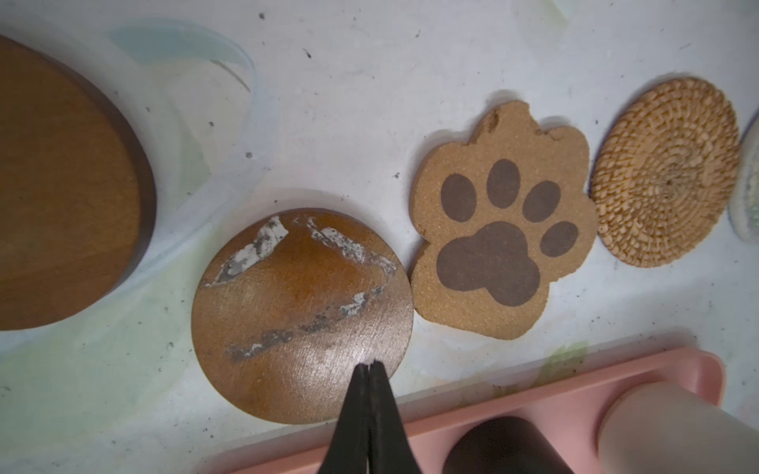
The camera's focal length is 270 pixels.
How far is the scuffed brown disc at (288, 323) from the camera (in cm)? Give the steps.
Actual span ~ 10.9 cm
Edges: (210, 383), (389, 247)
Span in the image = sqrt((389 - 210)**2 + (383 - 247)**2) = 225 px
Distance = focal length * actual span / span in the image = 270 * 10.9 / 225 = 13.1 cm
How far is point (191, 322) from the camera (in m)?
0.124
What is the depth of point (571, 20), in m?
0.139
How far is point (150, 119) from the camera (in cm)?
11.6
